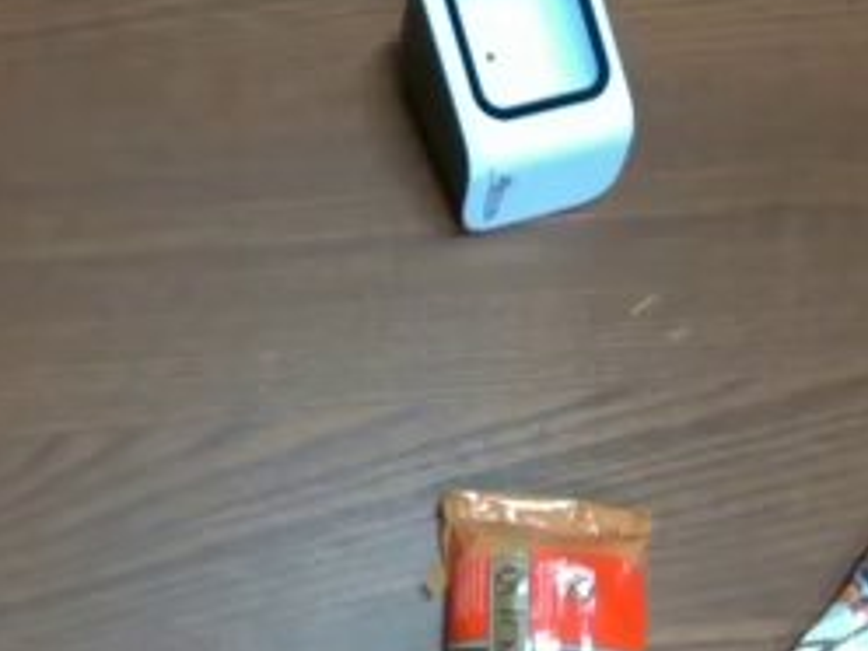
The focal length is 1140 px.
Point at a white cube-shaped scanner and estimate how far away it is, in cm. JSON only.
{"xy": [516, 89], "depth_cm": 53.0}
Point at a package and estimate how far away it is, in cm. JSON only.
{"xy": [540, 551], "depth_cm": 50.5}
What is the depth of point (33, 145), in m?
0.555
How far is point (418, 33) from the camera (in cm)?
54.5
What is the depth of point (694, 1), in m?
0.655
